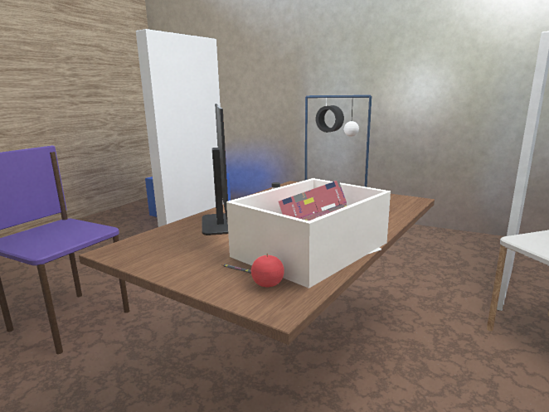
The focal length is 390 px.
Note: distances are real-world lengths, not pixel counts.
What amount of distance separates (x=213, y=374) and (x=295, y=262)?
86.7 centimetres

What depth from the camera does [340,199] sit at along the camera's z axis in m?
1.126

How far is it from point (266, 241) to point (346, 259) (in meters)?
0.229

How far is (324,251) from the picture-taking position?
99.3 cm

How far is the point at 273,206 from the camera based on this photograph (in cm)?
125.5

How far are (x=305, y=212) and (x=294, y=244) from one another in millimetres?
187

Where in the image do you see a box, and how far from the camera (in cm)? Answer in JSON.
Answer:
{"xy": [314, 202], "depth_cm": 113.8}

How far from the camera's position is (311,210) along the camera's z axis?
113.7 cm

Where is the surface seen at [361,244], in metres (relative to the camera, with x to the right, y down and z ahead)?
(0.250, 0.113, 1.128)

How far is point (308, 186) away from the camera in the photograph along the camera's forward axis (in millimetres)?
1374

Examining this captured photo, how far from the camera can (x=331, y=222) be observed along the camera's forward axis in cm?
99.2

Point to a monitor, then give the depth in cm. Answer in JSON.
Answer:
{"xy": [210, 219], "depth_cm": 149.2}

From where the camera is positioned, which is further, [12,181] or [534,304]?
[534,304]

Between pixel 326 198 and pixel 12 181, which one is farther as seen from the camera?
pixel 12 181

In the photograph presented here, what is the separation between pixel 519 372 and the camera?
1.554 m

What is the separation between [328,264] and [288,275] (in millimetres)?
110

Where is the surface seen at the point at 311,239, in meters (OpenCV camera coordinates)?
(0.089, 0.082, 0.941)

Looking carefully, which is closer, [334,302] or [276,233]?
[276,233]

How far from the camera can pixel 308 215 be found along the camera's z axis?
3.728 ft
